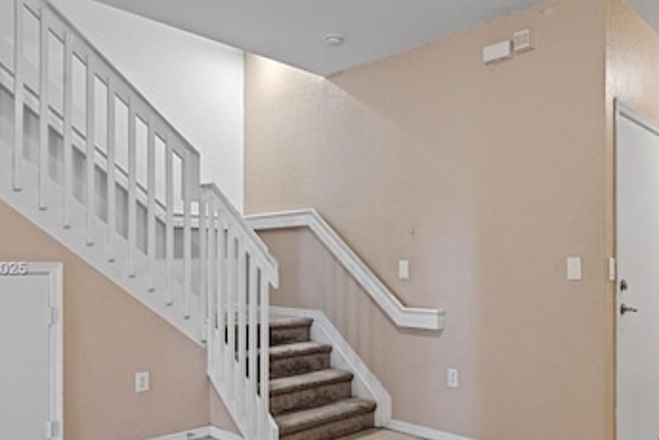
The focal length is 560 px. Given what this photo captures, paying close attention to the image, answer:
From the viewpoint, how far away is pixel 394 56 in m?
4.19

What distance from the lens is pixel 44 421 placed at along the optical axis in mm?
3261

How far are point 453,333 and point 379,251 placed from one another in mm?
891

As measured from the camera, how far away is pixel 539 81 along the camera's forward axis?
3274mm

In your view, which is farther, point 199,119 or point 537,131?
point 199,119

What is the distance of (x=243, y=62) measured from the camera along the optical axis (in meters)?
5.90

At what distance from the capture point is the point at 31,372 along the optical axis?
3254 millimetres

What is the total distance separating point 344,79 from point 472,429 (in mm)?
2813

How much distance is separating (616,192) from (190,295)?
2.72 m

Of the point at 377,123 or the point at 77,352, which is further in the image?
the point at 377,123

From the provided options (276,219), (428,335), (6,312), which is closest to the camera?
(6,312)

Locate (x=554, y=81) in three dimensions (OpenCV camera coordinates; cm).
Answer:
(131, -79, 319)

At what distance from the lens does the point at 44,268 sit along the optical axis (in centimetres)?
334

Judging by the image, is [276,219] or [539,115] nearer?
[539,115]

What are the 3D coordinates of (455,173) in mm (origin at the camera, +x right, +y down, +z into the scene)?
(855, -305, 3718)

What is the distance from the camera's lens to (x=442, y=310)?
3.70m

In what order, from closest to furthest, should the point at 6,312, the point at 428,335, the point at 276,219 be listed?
the point at 6,312 → the point at 428,335 → the point at 276,219

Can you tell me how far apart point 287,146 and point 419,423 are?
2686mm

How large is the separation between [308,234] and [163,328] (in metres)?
1.52

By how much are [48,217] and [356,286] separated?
2077mm

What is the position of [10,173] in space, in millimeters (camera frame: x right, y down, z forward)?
(-1685, -234, 3283)

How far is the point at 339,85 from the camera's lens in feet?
15.2

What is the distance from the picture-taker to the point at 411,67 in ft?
13.3
